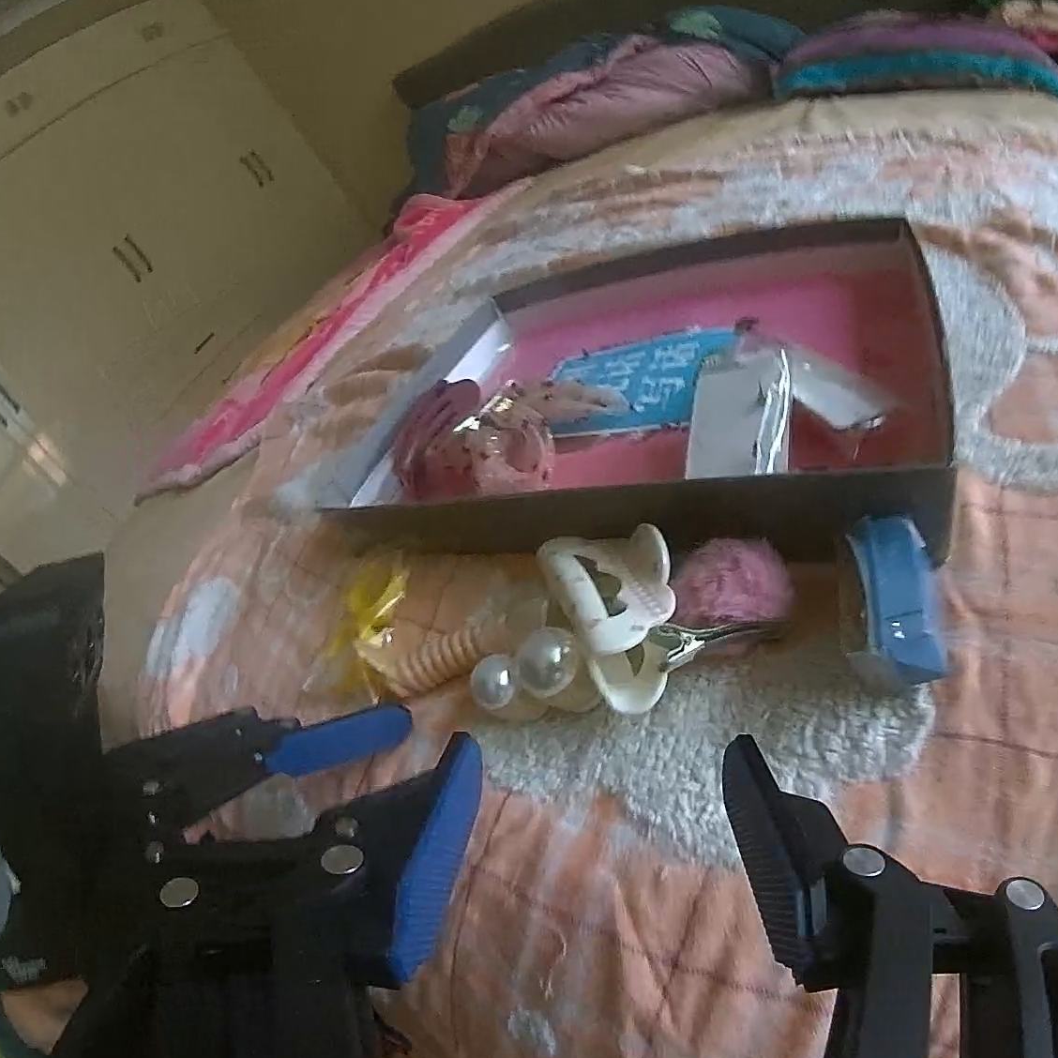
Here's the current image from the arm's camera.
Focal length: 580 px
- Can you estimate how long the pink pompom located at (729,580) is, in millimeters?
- 36 millimeters.
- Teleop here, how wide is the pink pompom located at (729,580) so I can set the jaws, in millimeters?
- 25 millimeters.
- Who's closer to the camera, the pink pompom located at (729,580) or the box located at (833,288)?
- The pink pompom.
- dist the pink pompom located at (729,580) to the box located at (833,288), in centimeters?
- 22.5 centimeters.
